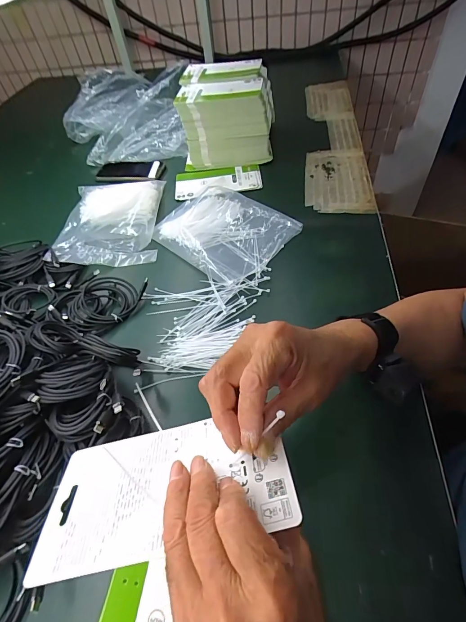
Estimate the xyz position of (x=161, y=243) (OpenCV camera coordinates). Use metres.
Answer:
(-0.135, -0.126, 0.623)

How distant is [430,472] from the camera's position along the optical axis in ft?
1.111

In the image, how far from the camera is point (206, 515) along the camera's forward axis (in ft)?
0.631

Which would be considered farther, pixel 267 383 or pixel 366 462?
pixel 366 462

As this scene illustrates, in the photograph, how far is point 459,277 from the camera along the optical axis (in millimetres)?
985

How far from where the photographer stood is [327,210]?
2.068 ft

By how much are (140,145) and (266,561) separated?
0.901 m

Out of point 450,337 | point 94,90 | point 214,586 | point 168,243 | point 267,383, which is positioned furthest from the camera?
point 94,90

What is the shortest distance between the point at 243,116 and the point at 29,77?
1.334 metres

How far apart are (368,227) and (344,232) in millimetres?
44

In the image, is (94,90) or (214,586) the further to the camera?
(94,90)

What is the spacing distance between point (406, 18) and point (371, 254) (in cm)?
99.8

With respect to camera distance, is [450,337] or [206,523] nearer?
[206,523]

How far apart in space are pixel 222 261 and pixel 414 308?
310 millimetres

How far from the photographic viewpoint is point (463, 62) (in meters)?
1.121

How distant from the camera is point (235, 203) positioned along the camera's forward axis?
2.143 feet

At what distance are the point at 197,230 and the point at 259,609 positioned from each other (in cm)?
55.0

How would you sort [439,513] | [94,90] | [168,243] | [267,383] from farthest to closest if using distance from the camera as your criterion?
[94,90] → [168,243] → [439,513] → [267,383]

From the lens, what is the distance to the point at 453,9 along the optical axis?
1.018 m

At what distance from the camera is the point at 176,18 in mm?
1169

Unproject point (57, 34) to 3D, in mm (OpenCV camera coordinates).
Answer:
(-682, -1075, 1291)

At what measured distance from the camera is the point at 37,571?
0.694ft

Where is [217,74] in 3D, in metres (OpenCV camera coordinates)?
(-0.036, -0.531, 0.744)
